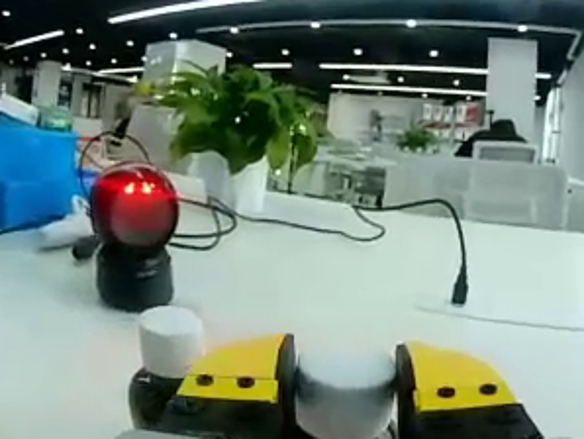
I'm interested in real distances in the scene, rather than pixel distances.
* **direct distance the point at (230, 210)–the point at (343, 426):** 781 millimeters.
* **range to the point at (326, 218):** 921 millimeters.
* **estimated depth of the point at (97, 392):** 248 millimeters.
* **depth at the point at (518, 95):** 4507 millimeters.
